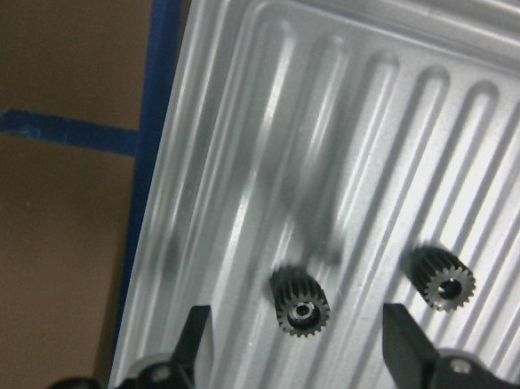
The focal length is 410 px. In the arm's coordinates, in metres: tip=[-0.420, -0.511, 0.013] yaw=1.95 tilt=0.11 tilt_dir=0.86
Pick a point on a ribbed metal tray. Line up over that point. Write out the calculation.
Ribbed metal tray: at (247, 97)
Going straight down, the gripper lands at: (295, 319)
Offset right in the picture ≈ -0.016 m
Offset up in the picture ≈ 0.087 m
Picture right, in the arm's axes = (cos(yaw), sin(yaw)) = (cos(1.95), sin(1.95)) = (-0.370, 0.929)
Picture up, in the arm's axes = (-sin(yaw), cos(yaw)) = (-0.929, -0.370)
Move = offset right × picture right + offset up × picture up = -0.016 × (-0.370, 0.929) + 0.087 × (-0.929, -0.370) = (-0.075, -0.047) m
New position = tip + move = (-0.420, -0.511) + (-0.075, -0.047) = (-0.495, -0.558) m
Length of the move = √((-0.075)² + (-0.047)²) = 0.089 m
Lined up before the move (within 0.02 m)? 0.089 ≥ 0.02, so no
